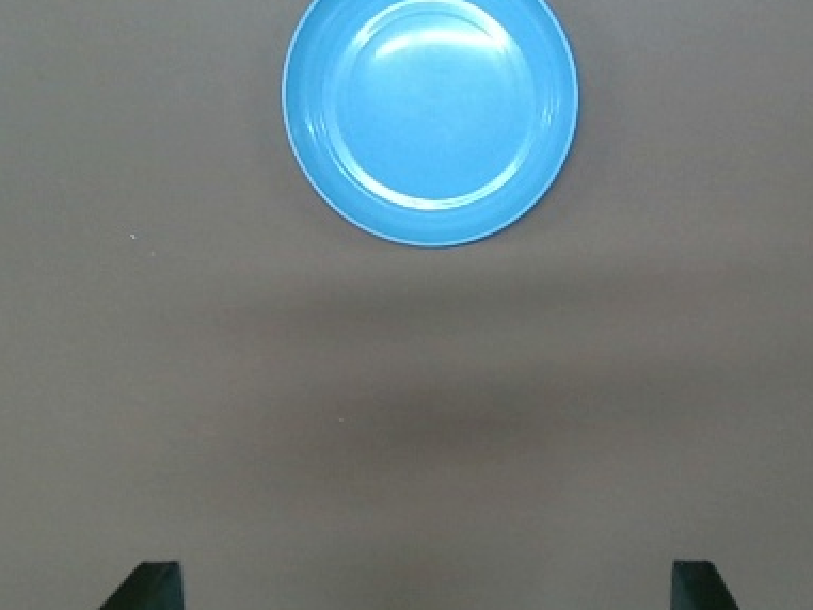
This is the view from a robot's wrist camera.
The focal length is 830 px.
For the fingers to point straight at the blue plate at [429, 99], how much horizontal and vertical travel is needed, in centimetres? You'd go 2.6 cm to the left and 14.2 cm up.
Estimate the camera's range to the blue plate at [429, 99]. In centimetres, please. That's 56.5 cm.
